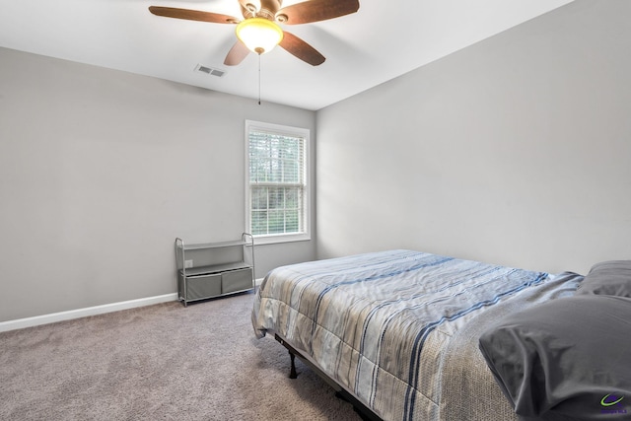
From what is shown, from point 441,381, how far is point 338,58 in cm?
278

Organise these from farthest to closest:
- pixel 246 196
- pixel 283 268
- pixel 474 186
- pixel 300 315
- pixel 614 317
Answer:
pixel 246 196, pixel 474 186, pixel 283 268, pixel 300 315, pixel 614 317

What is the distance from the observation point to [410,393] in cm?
115

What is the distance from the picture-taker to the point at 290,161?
441 centimetres

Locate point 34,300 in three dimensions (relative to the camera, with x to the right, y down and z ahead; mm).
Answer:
(-2666, 850, 2814)

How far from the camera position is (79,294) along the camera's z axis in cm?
301

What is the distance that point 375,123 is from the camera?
3617 millimetres

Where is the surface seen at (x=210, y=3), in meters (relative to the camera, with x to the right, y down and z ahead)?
(-0.74, -1.45, 2.08)

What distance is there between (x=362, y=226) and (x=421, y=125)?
140 cm

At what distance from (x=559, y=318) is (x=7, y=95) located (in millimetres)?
4181

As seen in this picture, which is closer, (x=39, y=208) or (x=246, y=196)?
(x=39, y=208)

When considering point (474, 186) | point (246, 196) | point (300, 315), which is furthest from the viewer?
point (246, 196)

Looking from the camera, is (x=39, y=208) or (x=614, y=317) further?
(x=39, y=208)

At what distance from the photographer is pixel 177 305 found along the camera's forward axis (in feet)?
11.0

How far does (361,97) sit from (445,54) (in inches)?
45.7

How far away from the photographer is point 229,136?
3.83 m

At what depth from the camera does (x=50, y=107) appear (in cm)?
286

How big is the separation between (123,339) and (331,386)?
74.8 inches

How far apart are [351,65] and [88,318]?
145 inches

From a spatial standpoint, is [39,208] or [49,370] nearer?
[49,370]

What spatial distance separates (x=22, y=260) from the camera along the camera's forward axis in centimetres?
277

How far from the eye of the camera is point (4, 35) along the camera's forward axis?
2.48 meters

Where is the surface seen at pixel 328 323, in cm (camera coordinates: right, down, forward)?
(7, 61, 161)
